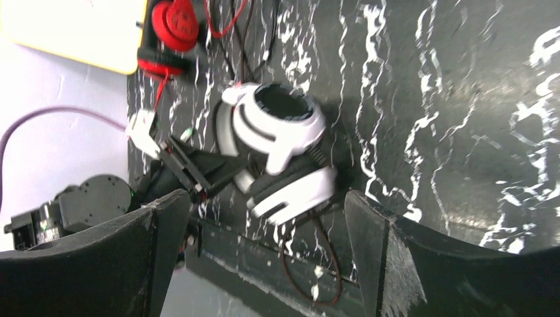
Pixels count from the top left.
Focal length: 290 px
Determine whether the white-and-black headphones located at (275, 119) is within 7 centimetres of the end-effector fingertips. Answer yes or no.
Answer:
no
